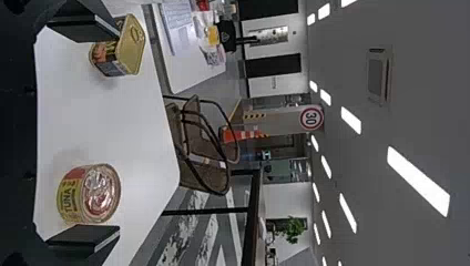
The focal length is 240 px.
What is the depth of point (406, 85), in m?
2.896
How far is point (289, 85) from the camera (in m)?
8.912
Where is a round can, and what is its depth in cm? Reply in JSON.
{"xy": [89, 191], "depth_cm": 29.4}
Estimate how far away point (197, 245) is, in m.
2.819
